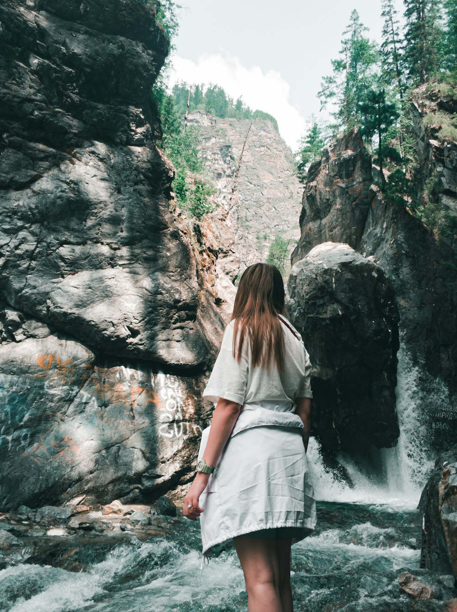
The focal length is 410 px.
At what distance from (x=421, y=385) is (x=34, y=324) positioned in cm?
1072

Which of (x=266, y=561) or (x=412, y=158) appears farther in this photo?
(x=412, y=158)

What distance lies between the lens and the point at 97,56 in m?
11.1

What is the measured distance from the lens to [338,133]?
87.4 feet

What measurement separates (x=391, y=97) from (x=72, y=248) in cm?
1809

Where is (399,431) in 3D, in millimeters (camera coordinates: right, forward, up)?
(4972, 11781, -3638)

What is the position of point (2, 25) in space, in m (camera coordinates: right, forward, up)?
(-5.38, 9.64, 6.66)

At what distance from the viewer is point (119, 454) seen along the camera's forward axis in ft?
27.0

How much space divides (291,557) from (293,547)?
0.61 m

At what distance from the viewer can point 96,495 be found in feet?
25.2

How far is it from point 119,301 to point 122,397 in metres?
2.17

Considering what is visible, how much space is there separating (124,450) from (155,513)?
4.61 ft

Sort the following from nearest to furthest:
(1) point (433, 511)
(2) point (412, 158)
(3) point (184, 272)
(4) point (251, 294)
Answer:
(4) point (251, 294) < (1) point (433, 511) < (3) point (184, 272) < (2) point (412, 158)

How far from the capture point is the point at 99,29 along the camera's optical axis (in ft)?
37.5

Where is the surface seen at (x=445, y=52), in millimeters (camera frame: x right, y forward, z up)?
(12123, 22625, 14125)

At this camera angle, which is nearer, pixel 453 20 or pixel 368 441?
pixel 368 441

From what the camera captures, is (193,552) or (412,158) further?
(412,158)

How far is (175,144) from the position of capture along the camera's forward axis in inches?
661

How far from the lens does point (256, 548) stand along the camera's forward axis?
65.5 inches

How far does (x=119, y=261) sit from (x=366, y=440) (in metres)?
8.71

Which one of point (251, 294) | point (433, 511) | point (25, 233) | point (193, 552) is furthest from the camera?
point (25, 233)

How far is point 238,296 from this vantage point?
2111 mm

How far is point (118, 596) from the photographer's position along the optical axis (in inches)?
162
